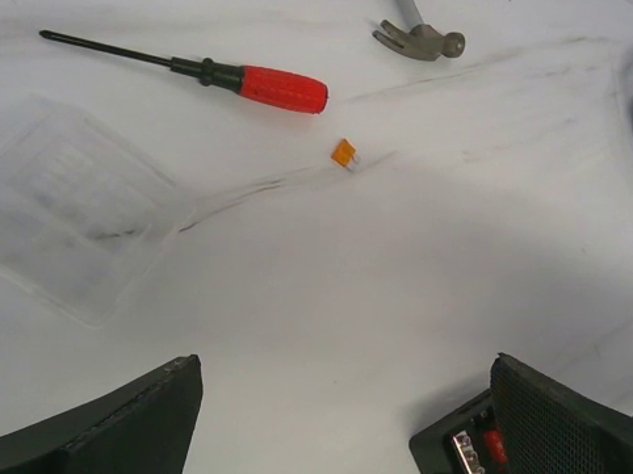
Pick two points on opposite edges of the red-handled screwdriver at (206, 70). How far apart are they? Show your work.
Real size ≈ 16.3 cm
Edges: (45, 30), (326, 100)
Apparent size = √((326 − 45)² + (100 − 30)²) = 290 px
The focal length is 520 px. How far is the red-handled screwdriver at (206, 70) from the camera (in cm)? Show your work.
Distance from the camera = focal length × real size ÷ apparent size = 520 × 16.3 ÷ 290 = 29.2 cm
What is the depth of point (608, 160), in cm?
51.8
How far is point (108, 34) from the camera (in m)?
0.297
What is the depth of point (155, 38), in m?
0.310
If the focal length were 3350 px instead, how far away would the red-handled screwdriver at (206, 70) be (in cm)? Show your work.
Distance from the camera = focal length × real size ÷ apparent size = 3350 × 16.3 ÷ 290 = 188.3 cm
